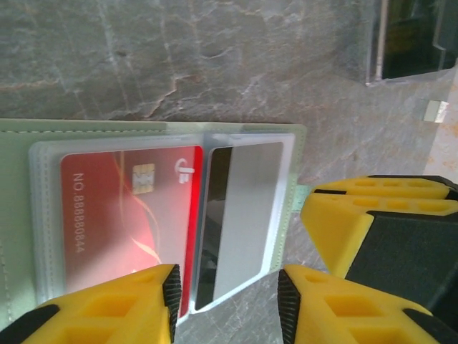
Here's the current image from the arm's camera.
What's the left-right and up-down distance between where the gripper is pointing and the red card located at (122, 222)? No need to be exact. Write numbers in words. Four centimetres left, then one centimetre up.
Along the direction of approach, how far does the grey-faced card located at (247, 211) lie ahead of the tips? No need to be exact. Write numbers in words. Six centimetres.
In this picture, how far from the camera is the red card located at (122, 222)? No need to be exact. Write numbers in words. Ten centimetres.
Left/right offset of the grey-faced card located at (247, 211) with respect to the end effector? No need to be exact. Write numbers in words. One centimetre right.
